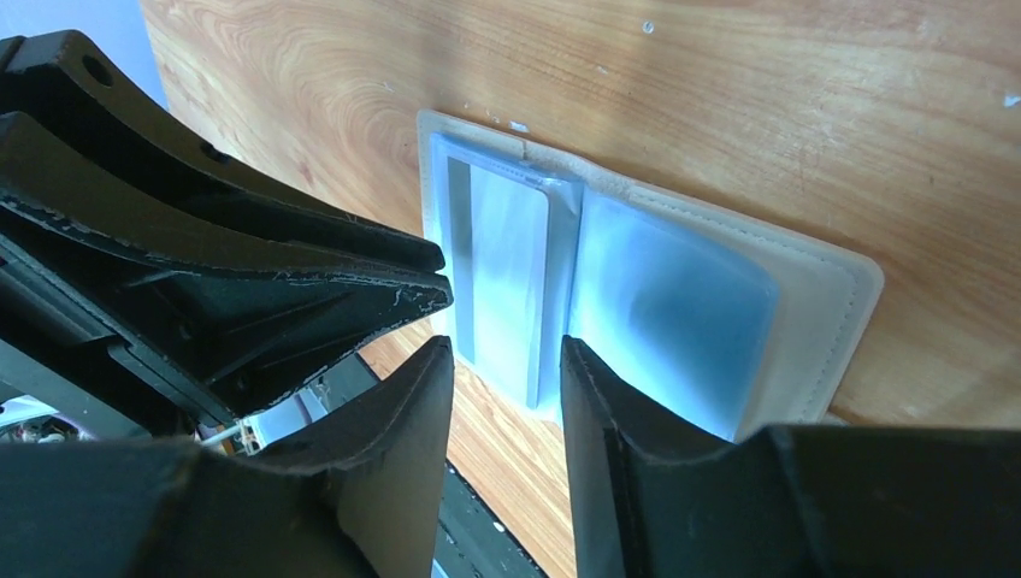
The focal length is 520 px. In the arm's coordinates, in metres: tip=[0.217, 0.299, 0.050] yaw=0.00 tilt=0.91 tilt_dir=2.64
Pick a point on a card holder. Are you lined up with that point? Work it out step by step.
Card holder: pixel (718, 304)
Spot straight below the gripper: (570, 306)
Gap right in the picture: about 0.048 m
Gap up in the picture: about 0.021 m
Picture right, in the arm's axes = (cos(yaw), sin(yaw)) = (cos(0.00), sin(0.00)) = (1.000, 0.000)
Picture up, in the arm's axes = (-sin(yaw), cos(yaw)) = (0.000, 1.000)
Move = gap right * picture right + gap up * picture up = 0.048 * (1.000, 0.000) + 0.021 * (0.000, 1.000) = (0.048, 0.021) m
Goal = tip + move = (0.217, 0.299) + (0.048, 0.021) = (0.265, 0.320) m
Length of the move = sqrt(0.048^2 + 0.021^2) = 0.052 m
Lined up (within 0.02 m)? 0.052 >= 0.02, so no
